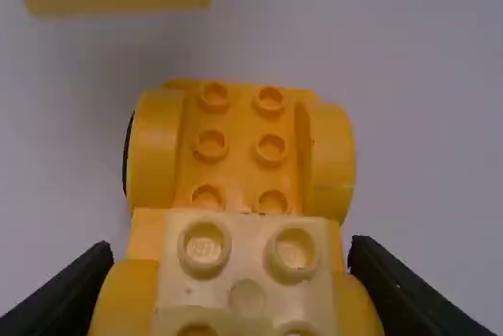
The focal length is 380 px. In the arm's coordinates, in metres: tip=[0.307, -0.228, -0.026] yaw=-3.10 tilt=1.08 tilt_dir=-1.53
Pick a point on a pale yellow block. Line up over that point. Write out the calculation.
Pale yellow block: pixel (247, 275)
Going straight down, the gripper lands at: (233, 260)
Gap right in the image ≈ 0.003 m
Gap up in the image ≈ -0.010 m
Image right, in the arm's axes = (cos(yaw), sin(yaw)) = (cos(-3.10), sin(-3.10)) = (-0.999, -0.042)
Image up, in the arm's axes = (-sin(yaw), cos(yaw)) = (0.042, -0.999)
Move = gap right × image right + gap up × image up = 0.003 × (-0.999, -0.042) + (-0.010) × (0.042, -0.999) = (-0.003, 0.010) m
New position = tip + move = (0.307, -0.228) + (-0.003, 0.010) = (0.304, -0.218) m
Distance to move = √((-0.003)² + 0.010²) = 0.010 m
Lined up before moving (within 0.02 m)? 0.010 < 0.02, so yes
